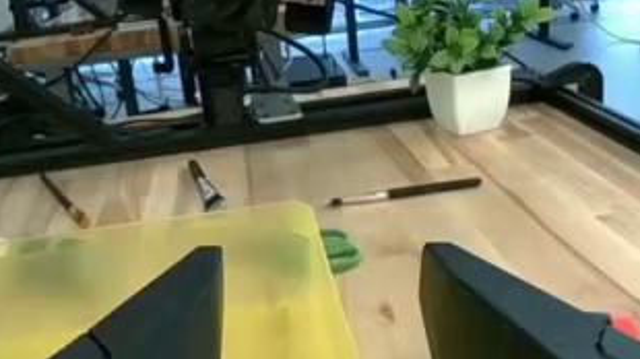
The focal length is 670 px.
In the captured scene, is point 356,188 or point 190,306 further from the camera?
point 356,188

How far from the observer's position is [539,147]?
0.665m

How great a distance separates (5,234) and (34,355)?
0.216 m

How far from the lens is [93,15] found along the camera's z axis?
1854 mm

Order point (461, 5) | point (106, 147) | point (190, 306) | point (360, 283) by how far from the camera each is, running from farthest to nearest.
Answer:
point (106, 147) > point (461, 5) > point (360, 283) > point (190, 306)

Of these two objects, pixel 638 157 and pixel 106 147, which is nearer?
pixel 638 157

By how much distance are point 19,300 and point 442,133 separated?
0.465 meters

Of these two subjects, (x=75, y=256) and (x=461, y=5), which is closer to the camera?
(x=75, y=256)

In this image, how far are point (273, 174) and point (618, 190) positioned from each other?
30.7 centimetres

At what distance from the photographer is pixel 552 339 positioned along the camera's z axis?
7.7cm

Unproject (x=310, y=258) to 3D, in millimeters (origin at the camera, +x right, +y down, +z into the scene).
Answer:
(-7, 49, 422)

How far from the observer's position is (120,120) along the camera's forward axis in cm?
83.5

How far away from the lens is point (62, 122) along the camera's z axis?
72.3cm

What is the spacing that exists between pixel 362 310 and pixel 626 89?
3.699 m

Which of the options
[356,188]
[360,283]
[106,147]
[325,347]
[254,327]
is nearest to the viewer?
[325,347]

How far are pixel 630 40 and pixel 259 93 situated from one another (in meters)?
4.452

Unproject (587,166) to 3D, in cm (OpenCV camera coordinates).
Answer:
(23.5, -1.2, 61.0)

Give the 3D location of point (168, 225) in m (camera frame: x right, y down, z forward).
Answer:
(-0.097, 0.029, 0.423)

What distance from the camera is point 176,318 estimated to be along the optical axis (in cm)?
7.8

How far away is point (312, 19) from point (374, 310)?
28.8 cm

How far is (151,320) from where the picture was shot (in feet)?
0.254

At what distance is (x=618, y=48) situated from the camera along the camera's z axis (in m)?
4.533

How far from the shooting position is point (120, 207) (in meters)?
0.623
